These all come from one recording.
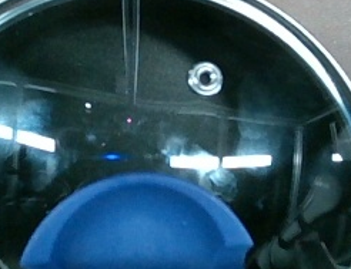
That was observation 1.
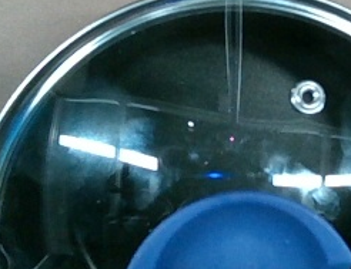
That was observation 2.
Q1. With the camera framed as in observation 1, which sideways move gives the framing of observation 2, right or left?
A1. left

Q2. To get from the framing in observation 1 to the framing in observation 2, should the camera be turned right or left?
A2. left

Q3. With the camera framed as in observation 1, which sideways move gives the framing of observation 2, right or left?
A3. left

